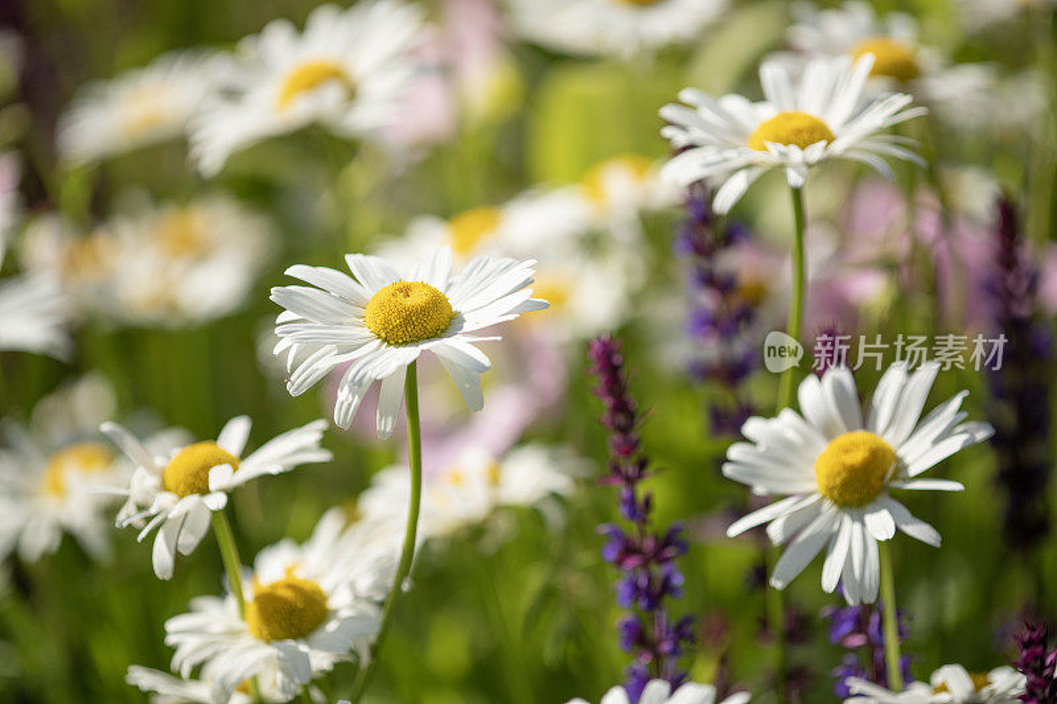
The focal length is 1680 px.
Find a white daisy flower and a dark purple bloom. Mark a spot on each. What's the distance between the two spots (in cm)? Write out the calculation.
White daisy flower: pixel (395, 324), depth ≈ 38.8 cm
Dark purple bloom: pixel (638, 538), depth ≈ 42.0 cm
Gap across the image ≈ 7.9 cm
Depth gap = 42.0 - 38.8 = 3.2 cm
Total distance = sqrt(gap across the image^2 + depth gap^2) = sqrt(7.9^2 + 3.2^2) = 8.5 cm
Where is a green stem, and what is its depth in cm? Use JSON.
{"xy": [782, 402], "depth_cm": 42.2}
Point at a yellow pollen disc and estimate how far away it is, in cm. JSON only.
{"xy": [408, 312], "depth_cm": 38.8}
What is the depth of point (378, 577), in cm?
42.0
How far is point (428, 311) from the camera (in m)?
0.39
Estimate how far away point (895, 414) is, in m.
0.40
